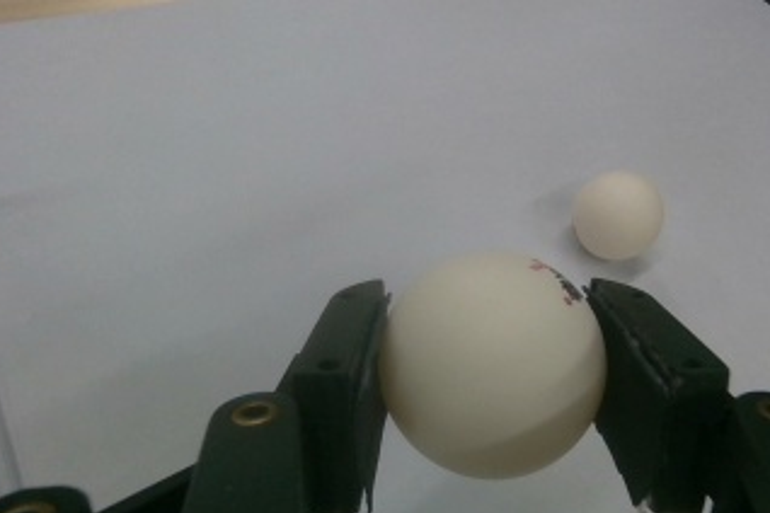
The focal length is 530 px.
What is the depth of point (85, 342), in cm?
17.7
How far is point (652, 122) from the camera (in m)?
0.32
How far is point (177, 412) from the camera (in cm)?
17.0
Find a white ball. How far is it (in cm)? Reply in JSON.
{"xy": [618, 204], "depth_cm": 21.8}
